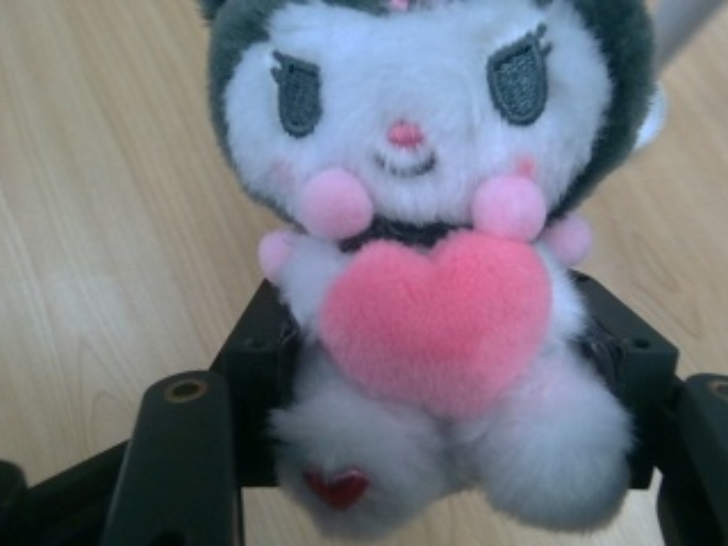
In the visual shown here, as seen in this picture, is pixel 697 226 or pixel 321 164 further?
pixel 697 226

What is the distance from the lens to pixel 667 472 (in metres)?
0.07

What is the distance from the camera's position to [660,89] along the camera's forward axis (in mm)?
263

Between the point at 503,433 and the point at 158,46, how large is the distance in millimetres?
300

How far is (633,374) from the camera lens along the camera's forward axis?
7.1cm

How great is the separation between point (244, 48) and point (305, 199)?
0.080 ft

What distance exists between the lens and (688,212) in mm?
253

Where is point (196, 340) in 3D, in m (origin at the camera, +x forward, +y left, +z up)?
(0.255, 0.085, -0.034)

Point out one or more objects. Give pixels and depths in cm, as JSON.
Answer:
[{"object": "small plush toy", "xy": [424, 283], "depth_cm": 6.7}]

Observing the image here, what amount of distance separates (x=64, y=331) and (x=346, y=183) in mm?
246

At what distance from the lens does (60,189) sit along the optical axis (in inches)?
10.78

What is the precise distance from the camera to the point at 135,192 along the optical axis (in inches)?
10.68

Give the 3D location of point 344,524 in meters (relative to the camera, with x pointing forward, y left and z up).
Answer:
(0.070, 0.003, -0.035)

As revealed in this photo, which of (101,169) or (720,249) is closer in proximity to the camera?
(720,249)

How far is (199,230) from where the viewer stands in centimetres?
26.5

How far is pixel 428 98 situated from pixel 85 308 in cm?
25.1

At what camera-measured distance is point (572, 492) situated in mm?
63

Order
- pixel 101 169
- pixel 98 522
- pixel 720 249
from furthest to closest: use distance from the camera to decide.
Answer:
1. pixel 101 169
2. pixel 720 249
3. pixel 98 522
